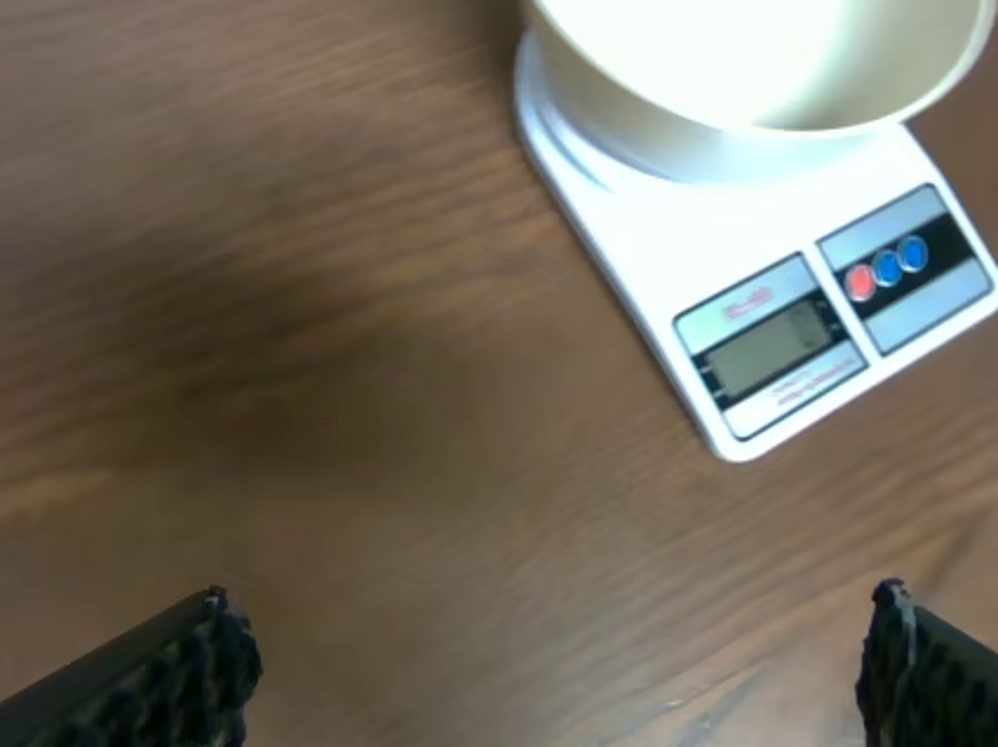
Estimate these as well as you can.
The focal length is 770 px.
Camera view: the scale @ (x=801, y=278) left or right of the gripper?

right

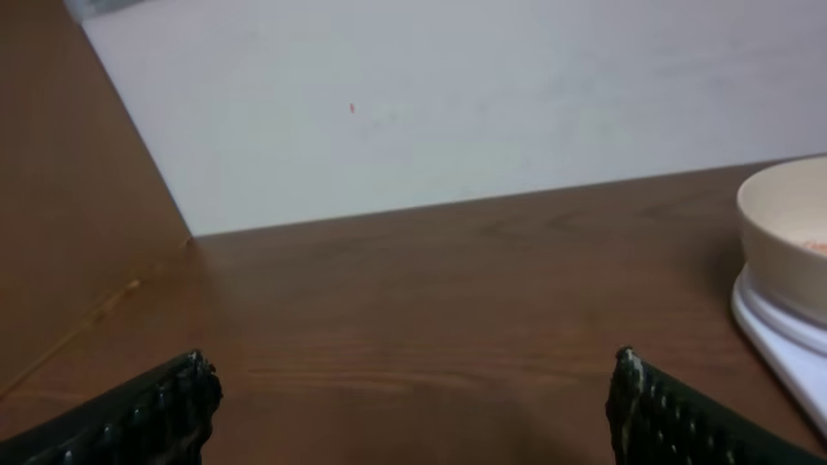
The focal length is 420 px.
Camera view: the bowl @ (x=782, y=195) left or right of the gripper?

right

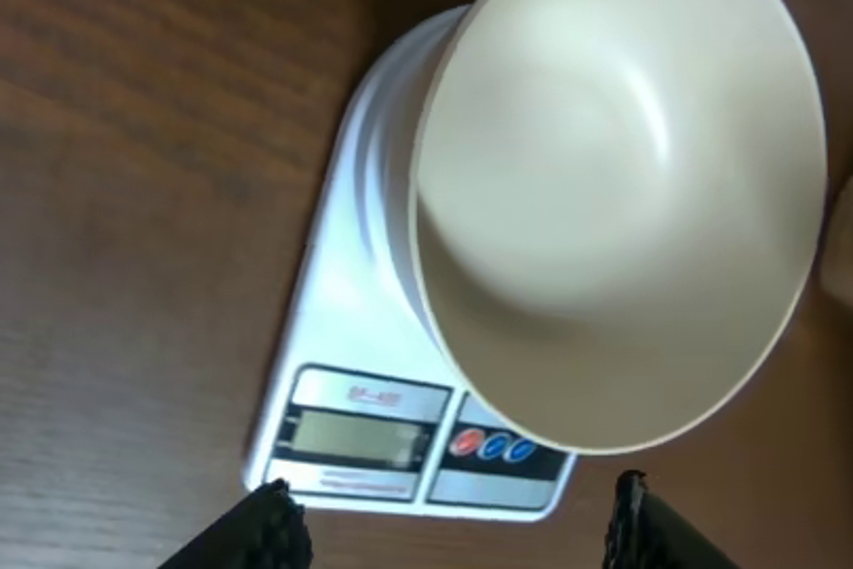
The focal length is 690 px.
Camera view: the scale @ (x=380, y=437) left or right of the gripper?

left

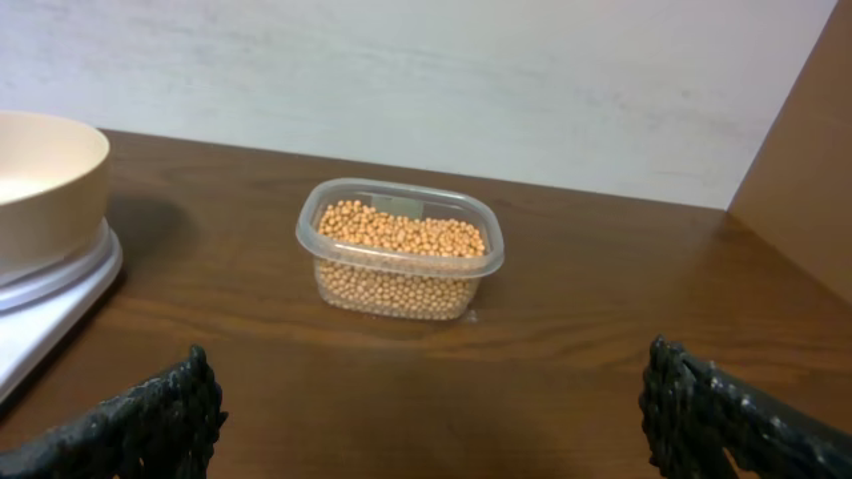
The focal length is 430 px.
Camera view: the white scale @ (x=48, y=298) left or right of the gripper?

left

